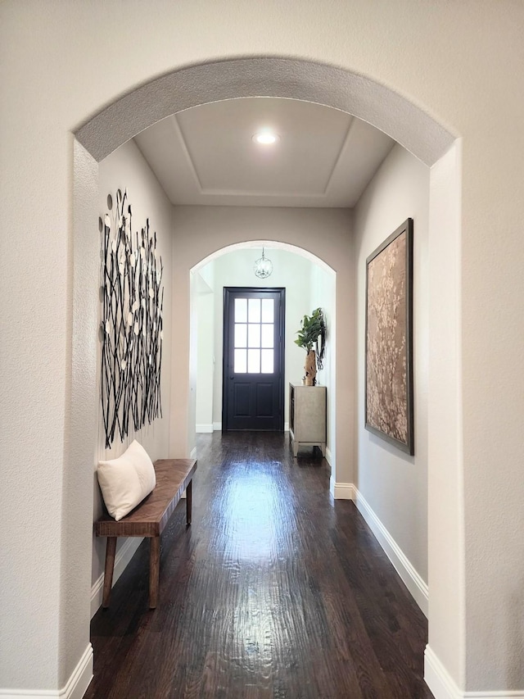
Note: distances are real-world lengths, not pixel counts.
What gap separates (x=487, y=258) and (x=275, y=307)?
263 inches

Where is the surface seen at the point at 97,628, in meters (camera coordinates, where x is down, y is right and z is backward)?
(1.28, -0.75, -2.23)

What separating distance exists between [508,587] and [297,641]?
95 centimetres

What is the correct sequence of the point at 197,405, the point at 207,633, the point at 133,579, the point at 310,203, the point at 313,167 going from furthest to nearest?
the point at 197,405 → the point at 310,203 → the point at 313,167 → the point at 133,579 → the point at 207,633

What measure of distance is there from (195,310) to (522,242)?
12.3ft

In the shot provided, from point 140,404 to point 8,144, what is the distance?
187cm

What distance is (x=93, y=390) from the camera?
1.93 m

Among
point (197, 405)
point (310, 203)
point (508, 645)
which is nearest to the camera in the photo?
point (508, 645)

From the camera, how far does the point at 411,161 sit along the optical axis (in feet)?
8.93

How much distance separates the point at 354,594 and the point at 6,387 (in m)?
2.02

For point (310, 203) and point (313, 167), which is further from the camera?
point (310, 203)

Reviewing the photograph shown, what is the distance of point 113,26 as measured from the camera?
1705 mm

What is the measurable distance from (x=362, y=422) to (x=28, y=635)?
287 centimetres

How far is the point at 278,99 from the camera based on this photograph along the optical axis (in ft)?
8.36

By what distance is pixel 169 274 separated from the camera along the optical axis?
4113 mm

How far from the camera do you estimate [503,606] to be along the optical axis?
1.65 metres

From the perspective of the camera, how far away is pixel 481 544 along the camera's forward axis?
5.44 ft

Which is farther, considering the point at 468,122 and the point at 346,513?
the point at 346,513

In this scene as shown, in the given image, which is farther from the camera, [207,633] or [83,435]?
[207,633]

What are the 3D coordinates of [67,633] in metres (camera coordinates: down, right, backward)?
(0.97, -0.67, -1.67)

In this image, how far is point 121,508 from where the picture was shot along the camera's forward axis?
7.95ft

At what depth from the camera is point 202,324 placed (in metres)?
8.18

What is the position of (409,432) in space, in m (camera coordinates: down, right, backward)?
(0.45, 0.80, -2.64)
